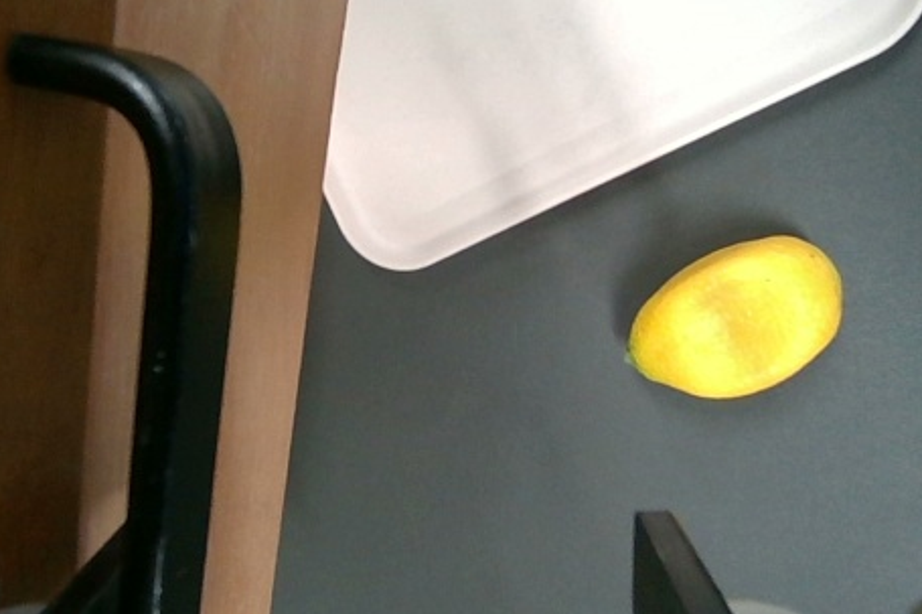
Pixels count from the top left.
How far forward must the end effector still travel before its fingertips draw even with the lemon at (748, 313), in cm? 14.2
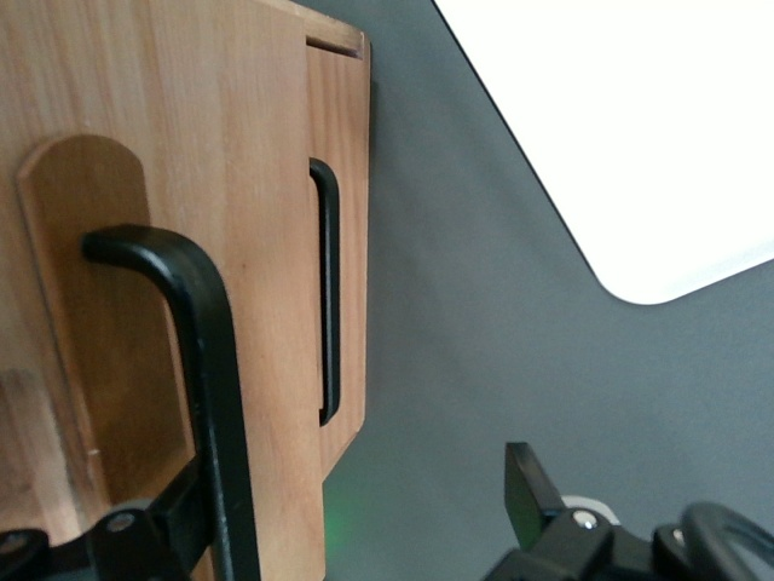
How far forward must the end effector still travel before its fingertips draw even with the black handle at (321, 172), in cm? 10.3
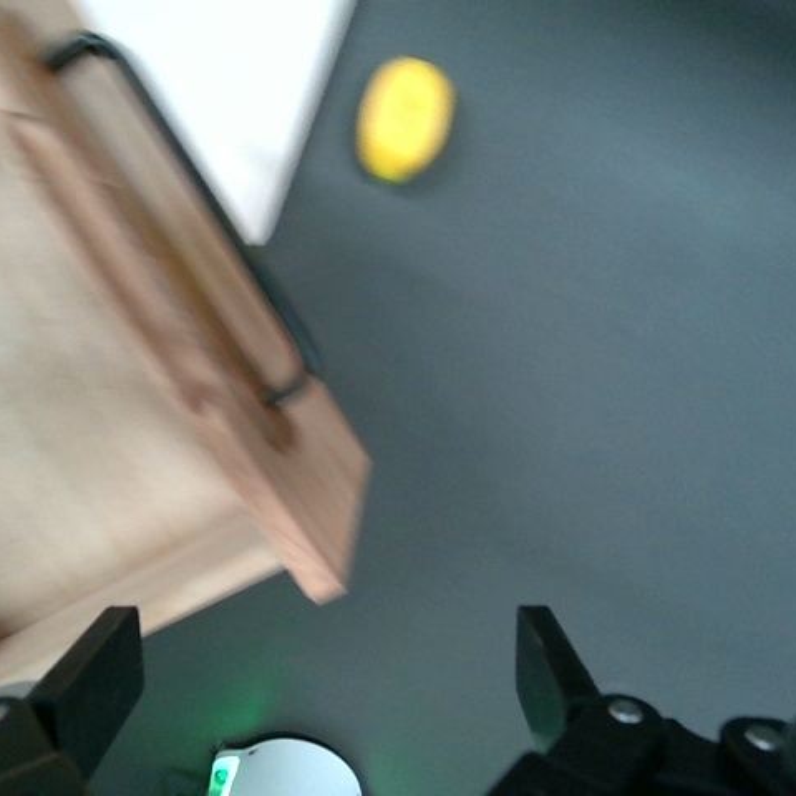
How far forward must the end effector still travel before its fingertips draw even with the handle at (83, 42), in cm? 10.4
